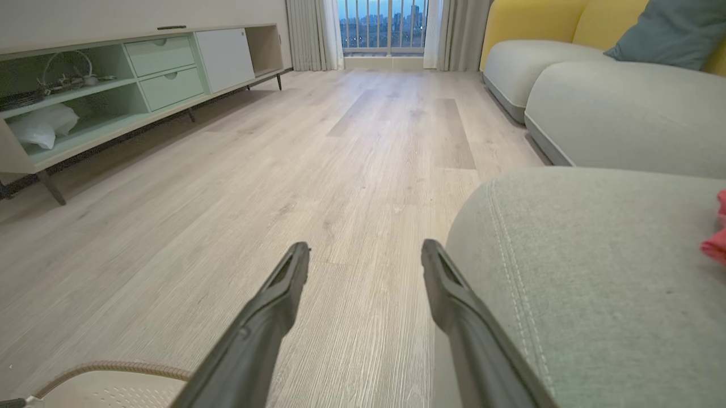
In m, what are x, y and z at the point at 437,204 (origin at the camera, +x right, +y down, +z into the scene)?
(0.244, 0.002, 0.913)

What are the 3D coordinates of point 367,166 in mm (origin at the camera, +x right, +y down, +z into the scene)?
(23, -157, 1161)

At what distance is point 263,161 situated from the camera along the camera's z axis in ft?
4.052

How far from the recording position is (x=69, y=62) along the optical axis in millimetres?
1067

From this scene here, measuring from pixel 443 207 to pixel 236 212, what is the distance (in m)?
0.665

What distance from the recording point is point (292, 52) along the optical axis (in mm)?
3294

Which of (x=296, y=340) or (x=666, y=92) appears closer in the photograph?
(x=296, y=340)

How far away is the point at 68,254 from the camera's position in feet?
2.527

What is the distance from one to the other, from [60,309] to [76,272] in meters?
0.128

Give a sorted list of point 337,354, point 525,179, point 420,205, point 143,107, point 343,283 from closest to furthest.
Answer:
point 525,179 < point 337,354 < point 343,283 < point 420,205 < point 143,107

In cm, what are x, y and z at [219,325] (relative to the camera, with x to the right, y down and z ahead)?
(-29.1, 24.7, 57.2)

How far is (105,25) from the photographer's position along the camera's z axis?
1.309 meters

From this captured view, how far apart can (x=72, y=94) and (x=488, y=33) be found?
2.707m

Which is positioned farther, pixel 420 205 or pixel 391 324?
pixel 420 205

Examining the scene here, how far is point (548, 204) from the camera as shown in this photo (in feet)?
0.892

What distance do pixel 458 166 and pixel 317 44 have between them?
2.837 metres

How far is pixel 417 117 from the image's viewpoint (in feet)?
5.574

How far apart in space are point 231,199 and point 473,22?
311.8cm

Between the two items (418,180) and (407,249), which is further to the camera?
(418,180)

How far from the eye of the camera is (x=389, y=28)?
10.651ft

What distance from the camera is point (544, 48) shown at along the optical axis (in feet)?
5.062

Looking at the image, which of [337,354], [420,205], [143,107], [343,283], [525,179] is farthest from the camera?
[143,107]

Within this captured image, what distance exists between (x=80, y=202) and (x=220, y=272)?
0.775m
